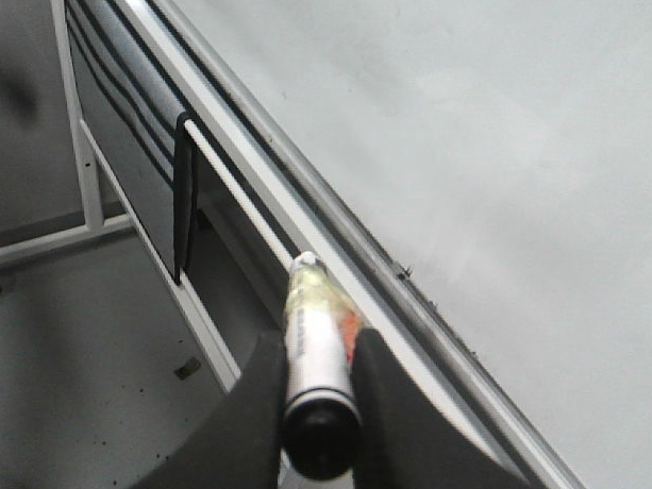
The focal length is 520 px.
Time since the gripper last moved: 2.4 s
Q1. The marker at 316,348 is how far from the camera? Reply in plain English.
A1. Relative to the camera, the marker at 316,348 sits at a depth of 112 millimeters.

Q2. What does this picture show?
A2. Dark gripper fingers hold a white object with a black end beside a large pale surface with a metal-coloured edge, above a grey floor.

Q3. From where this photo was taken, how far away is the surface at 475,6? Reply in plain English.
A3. Along the camera's viewing axis, the surface at 475,6 is 213 millimeters out.

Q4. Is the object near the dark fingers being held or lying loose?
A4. It appears to be held between the fingers.

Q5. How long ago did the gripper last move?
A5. The gripper last moved 2.4 s ago.

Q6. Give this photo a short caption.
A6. Gripper beside a pale surface's edge

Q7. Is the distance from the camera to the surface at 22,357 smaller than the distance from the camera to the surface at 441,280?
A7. No.

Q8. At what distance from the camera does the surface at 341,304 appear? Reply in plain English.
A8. The distance between the camera and the surface at 341,304 comes out to 150 millimeters.

